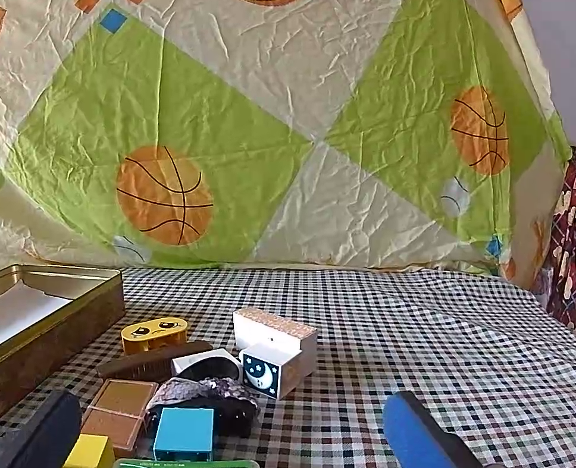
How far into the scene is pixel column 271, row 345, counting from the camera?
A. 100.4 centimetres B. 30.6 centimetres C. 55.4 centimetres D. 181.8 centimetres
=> B. 30.6 centimetres
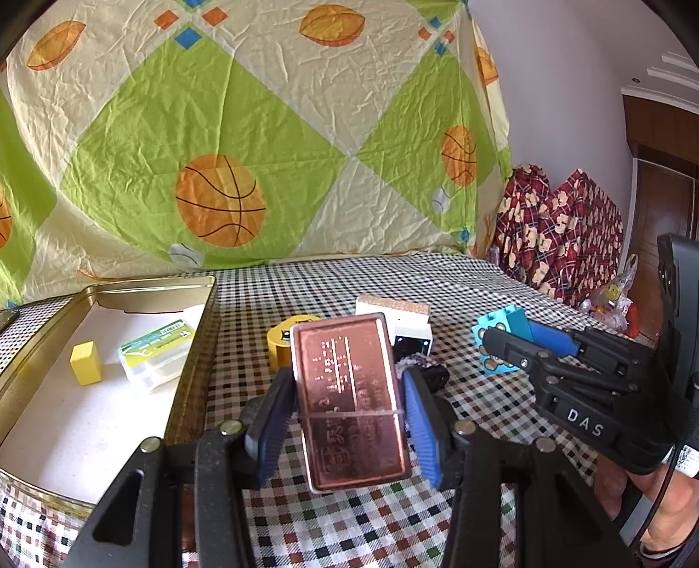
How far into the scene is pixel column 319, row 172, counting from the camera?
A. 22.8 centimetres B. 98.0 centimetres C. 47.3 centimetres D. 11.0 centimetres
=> C. 47.3 centimetres
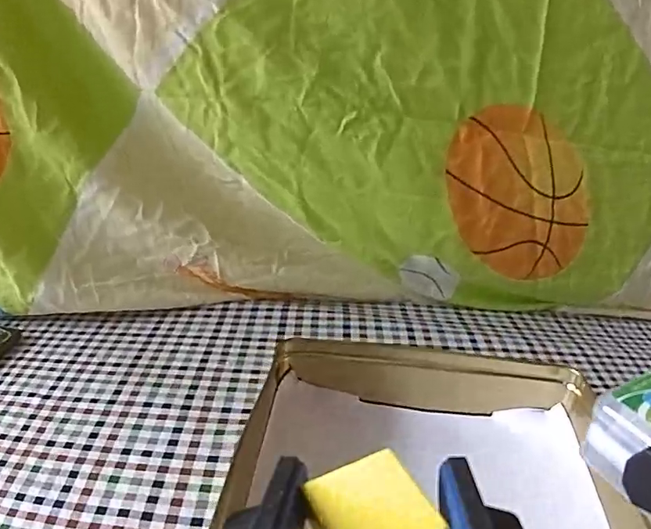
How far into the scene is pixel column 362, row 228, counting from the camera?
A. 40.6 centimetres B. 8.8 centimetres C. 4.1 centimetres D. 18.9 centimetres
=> A. 40.6 centimetres
